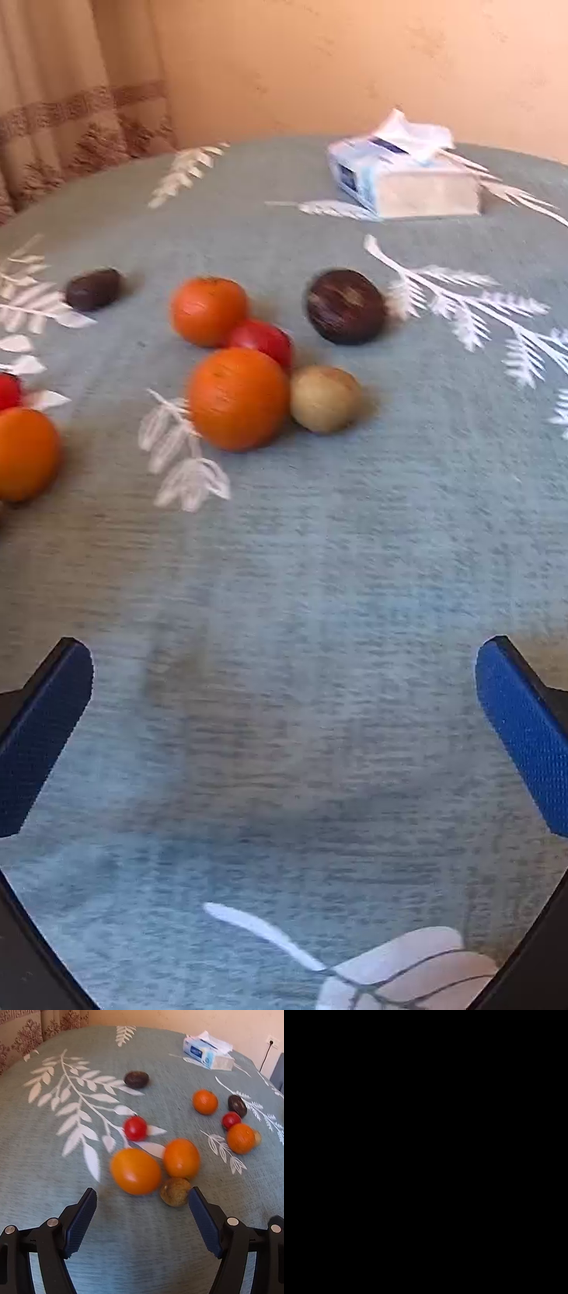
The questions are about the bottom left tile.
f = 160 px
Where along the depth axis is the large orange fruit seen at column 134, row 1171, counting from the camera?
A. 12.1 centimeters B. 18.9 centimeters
A

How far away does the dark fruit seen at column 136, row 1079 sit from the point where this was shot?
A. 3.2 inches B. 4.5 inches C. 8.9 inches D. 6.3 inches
C

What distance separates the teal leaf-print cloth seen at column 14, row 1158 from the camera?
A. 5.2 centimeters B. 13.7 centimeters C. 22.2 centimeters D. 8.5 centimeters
B

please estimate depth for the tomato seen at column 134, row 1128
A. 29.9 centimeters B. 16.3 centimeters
B

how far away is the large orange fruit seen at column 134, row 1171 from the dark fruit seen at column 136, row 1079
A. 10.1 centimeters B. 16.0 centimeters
B

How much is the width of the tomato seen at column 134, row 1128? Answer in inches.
1.0 inches

